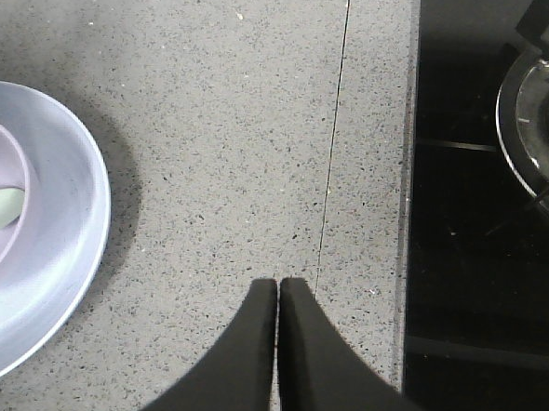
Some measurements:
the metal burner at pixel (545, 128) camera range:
329 millimetres
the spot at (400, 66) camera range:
372 millimetres
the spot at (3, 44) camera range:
400 millimetres
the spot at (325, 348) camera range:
83 millimetres
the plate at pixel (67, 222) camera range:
330 millimetres
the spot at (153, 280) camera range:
321 millimetres
